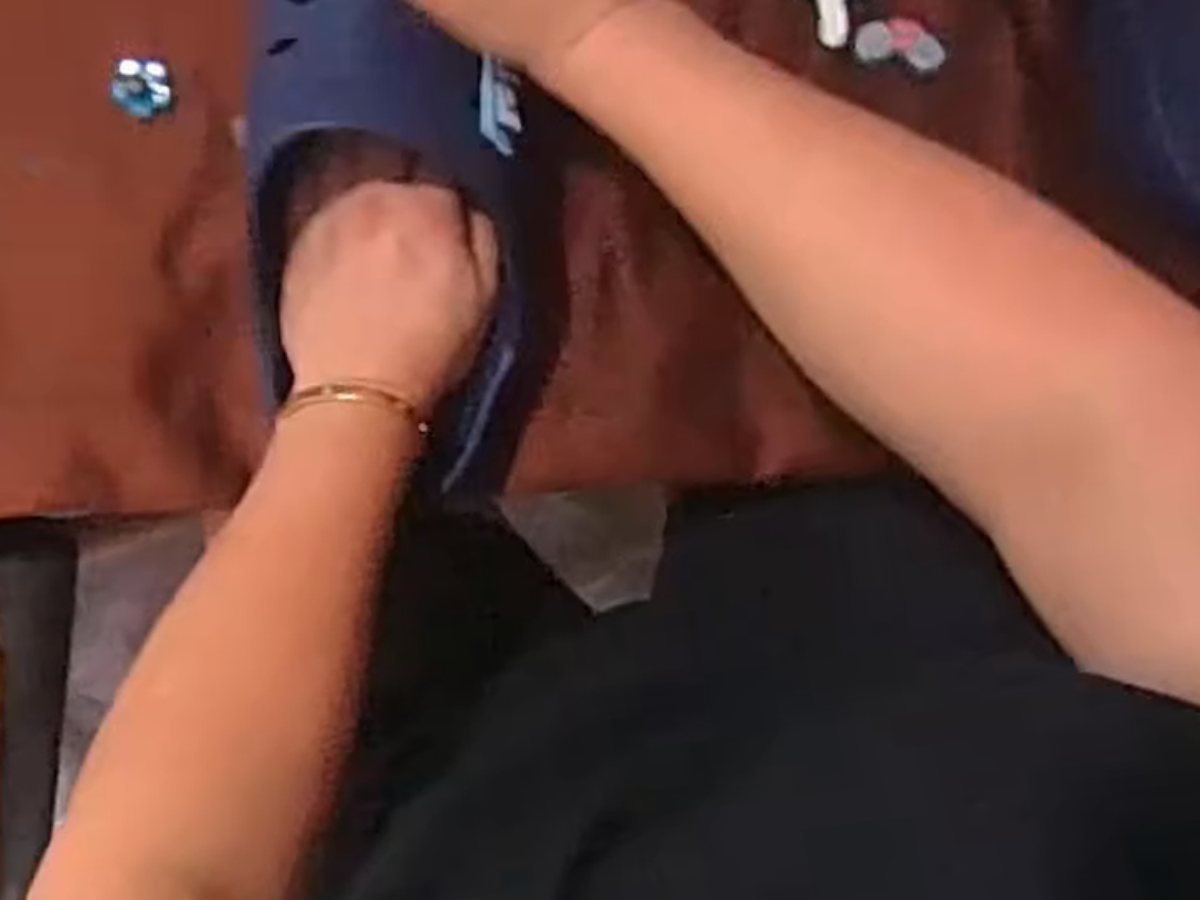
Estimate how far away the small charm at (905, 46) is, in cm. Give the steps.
Opposite edges: (854, 35), (947, 54)
True size ≈ 4.0 cm
Size in the image = √((947 - 854)² + (54 - 35)²) = 95 px
Focal length ≈ 1220 px
Distance = focal length × true size / size in the image = 1220 × 4.0 / 95 = 51.4 cm
